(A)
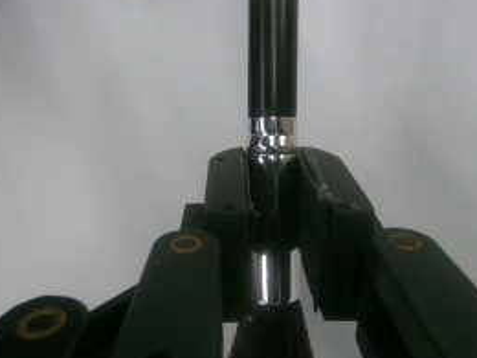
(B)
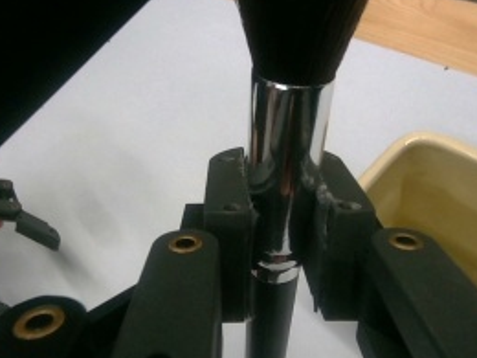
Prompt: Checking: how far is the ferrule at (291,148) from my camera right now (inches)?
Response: 3.3

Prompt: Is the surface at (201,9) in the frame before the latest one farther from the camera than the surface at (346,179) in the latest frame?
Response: Yes

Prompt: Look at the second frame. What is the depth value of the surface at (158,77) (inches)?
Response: 18.6

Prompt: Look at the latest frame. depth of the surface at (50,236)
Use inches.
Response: 13.4

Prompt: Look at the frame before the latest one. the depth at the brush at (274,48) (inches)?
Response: 3.3

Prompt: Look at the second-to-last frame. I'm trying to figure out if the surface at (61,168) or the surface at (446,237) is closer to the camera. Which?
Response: surface at (446,237)

